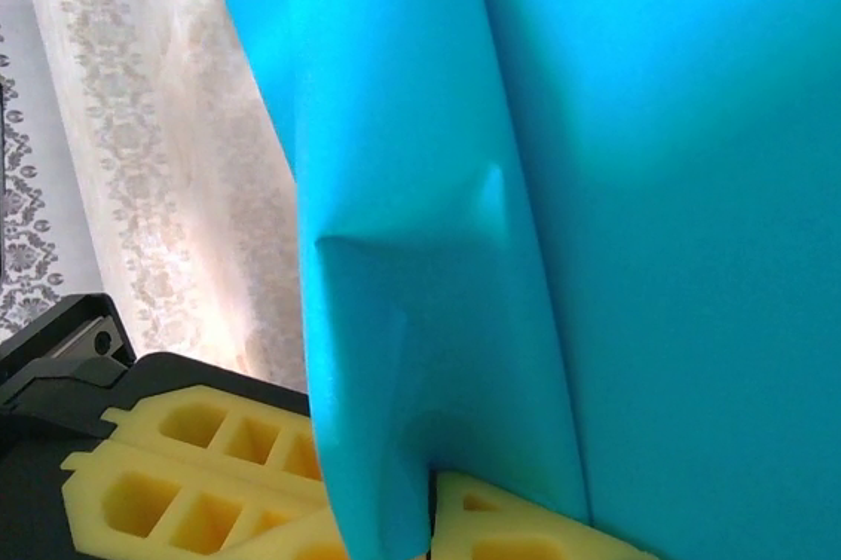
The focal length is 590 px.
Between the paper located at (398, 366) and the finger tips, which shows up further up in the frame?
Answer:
The paper located at (398, 366)
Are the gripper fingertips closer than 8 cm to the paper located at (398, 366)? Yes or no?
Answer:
Yes
